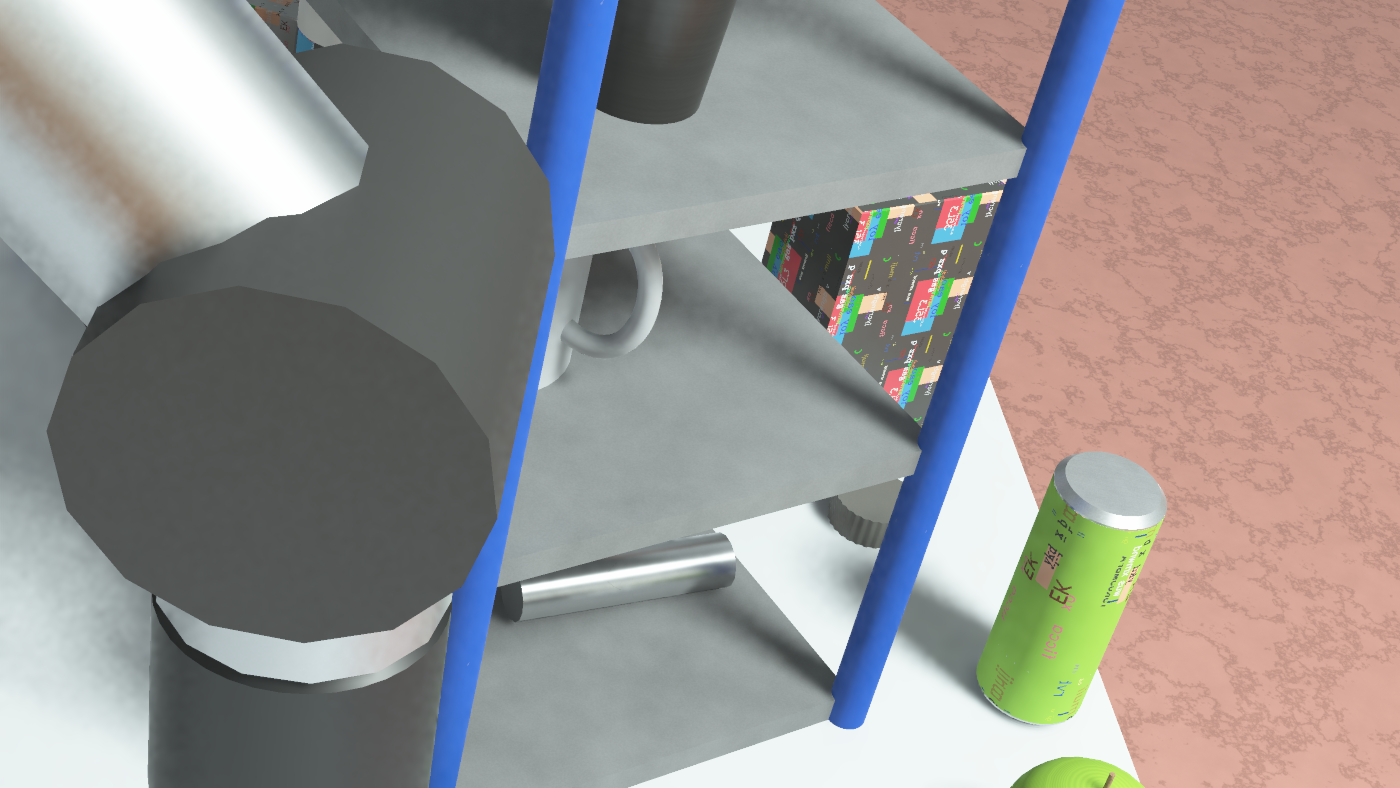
(1) Is point (785, 35) farther from the camera than point (743, 622), or is it the other way around?
Solution: For point (785, 35) versus point (743, 622), the deeper object is point (743, 622).
(2) Nearer to camera: point (190, 697), or the can near (1070, 586)?
Solution: Between point (190, 697) and the can near (1070, 586), the one more in the foreground is point (190, 697).
(3) depth from camera for point (999, 30)
I need it in cm. A rough figure will do.
Solution: The camera is separated from point (999, 30) by 377 cm.
(4) Guess how far point (128, 634) is from the lens. I need it in cm. A rough figure will do.
Solution: The camera sees point (128, 634) at a depth of 97 cm.
